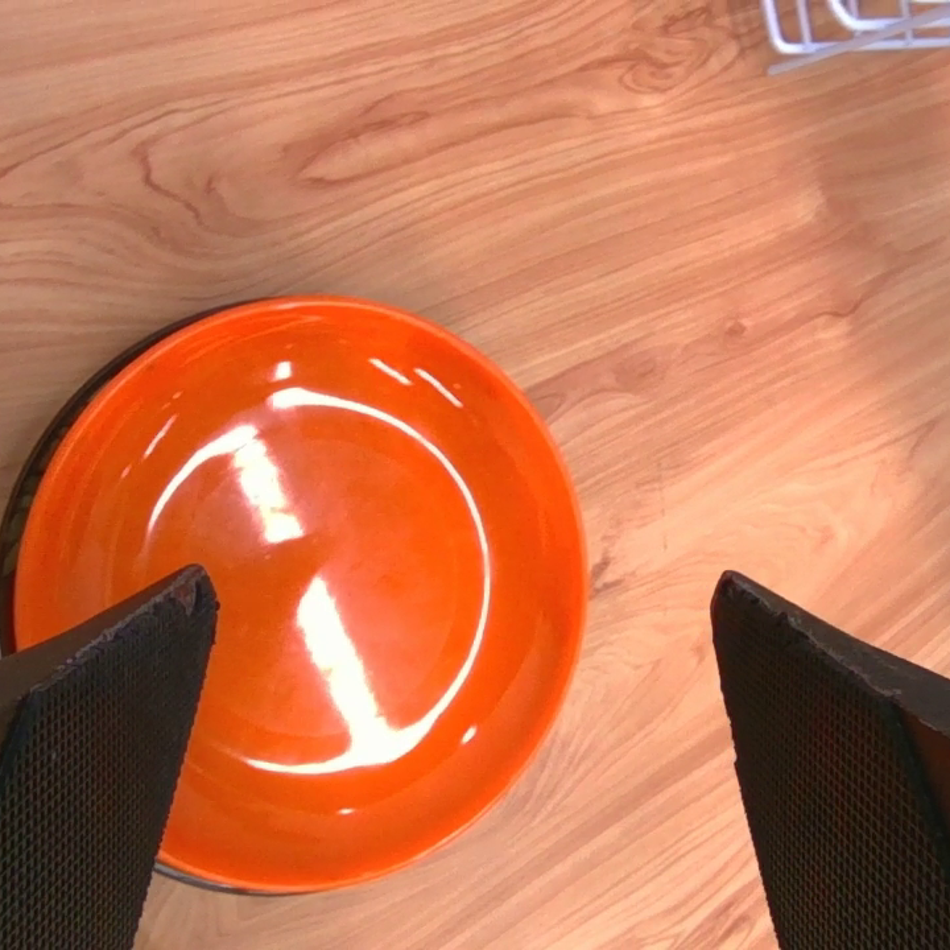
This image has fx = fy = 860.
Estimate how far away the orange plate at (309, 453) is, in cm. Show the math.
Actual size ≈ 15.0 cm
Opposite edges: (150, 349), (474, 818)
Apparent size = √((474 − 150)² + (818 − 349)²) = 570 px
Depth = focal length × actual size ÷ apparent size = 860 × 15.0 ÷ 570 = 22.6 cm
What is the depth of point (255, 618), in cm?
22.7
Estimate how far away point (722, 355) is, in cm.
31.8
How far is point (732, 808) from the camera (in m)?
0.316
